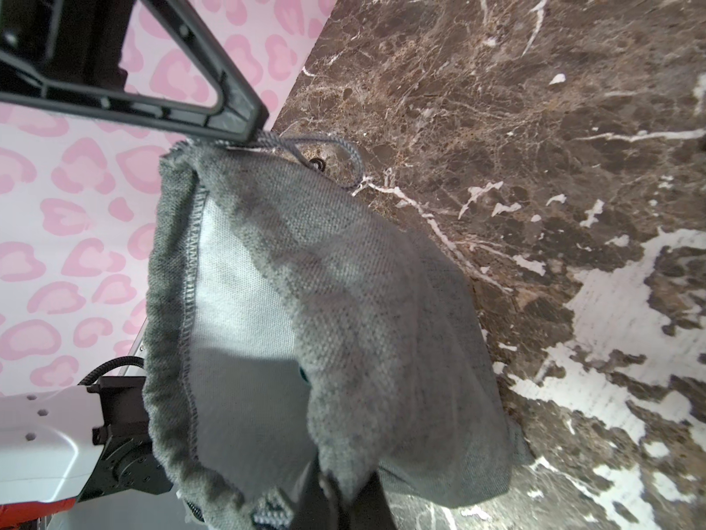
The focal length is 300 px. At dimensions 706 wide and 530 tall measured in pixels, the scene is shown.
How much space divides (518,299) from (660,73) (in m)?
0.177

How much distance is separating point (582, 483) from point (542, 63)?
11.79 inches

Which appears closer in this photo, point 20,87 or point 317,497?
point 317,497

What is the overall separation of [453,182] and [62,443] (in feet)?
1.232

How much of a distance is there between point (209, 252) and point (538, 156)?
0.259 metres

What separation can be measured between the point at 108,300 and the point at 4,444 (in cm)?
36.0

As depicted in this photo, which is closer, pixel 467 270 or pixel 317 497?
pixel 317 497

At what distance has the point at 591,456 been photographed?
0.189 m

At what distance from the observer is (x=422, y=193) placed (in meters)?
0.299

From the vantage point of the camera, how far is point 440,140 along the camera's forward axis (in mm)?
303

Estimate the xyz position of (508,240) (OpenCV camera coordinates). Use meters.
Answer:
(0.124, -0.018, 0.246)

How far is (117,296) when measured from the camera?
498 mm

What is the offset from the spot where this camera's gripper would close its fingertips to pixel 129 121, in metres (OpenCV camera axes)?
(-0.072, -0.096, 0.002)

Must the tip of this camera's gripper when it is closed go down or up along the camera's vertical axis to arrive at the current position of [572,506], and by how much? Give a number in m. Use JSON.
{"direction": "down", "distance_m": 0.087}

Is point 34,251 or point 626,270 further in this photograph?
point 34,251

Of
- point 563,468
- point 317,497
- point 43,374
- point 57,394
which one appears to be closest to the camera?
point 317,497

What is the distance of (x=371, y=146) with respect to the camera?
0.352 metres

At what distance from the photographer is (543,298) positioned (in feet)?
0.733

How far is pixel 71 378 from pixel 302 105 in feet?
1.952

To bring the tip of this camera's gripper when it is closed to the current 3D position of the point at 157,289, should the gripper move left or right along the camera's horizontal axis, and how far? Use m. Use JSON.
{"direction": "left", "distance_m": 0.078}

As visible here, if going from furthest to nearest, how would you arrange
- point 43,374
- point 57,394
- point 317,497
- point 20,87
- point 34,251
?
point 43,374, point 34,251, point 57,394, point 20,87, point 317,497

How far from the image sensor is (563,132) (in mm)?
245

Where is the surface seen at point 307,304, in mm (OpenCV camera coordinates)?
(-11, 9, 71)

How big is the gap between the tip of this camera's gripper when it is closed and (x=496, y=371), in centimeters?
17.4

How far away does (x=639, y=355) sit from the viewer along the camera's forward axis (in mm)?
190

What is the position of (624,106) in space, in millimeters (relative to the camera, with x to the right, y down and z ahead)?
(198, -108, 228)

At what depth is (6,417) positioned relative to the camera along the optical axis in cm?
20.1
